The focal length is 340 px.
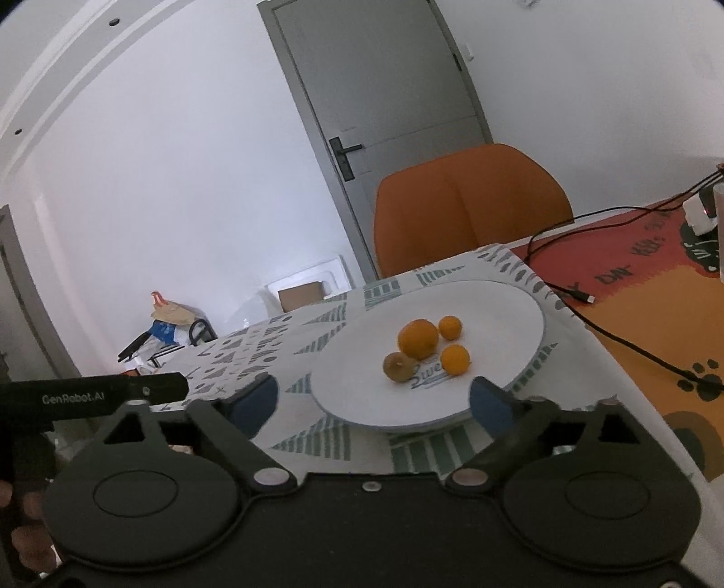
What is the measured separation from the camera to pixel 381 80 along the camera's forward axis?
143.5 centimetres

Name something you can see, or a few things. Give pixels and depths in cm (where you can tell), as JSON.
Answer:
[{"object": "white plate", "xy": [498, 317], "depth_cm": 29.5}, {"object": "black cable", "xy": [623, 341]}, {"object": "orange chair", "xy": [466, 204], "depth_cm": 77.2}, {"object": "red-orange mat", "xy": [634, 281], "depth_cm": 29.4}, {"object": "brownish kiwi", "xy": [398, 367], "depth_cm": 28.3}]

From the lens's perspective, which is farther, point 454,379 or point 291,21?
point 291,21

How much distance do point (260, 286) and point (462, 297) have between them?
167.1 cm

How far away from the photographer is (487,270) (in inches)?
17.48

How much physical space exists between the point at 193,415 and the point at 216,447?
0.02m

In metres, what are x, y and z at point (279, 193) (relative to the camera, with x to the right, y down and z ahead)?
(-0.481, -0.557, 1.660)

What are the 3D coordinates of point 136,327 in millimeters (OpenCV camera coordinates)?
(-1654, 193, 1953)

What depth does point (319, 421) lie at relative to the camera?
0.933 feet

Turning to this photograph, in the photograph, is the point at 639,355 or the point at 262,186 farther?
the point at 262,186

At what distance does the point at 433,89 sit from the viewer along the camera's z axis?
1.45 meters

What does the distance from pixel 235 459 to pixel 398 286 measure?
0.46 m

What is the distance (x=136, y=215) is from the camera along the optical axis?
5.517ft

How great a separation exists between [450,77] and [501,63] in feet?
1.41

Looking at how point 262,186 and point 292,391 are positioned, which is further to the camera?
point 262,186

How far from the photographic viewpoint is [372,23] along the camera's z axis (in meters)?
1.31

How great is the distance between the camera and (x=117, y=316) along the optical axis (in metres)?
1.92

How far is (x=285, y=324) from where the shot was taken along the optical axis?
1.769 feet
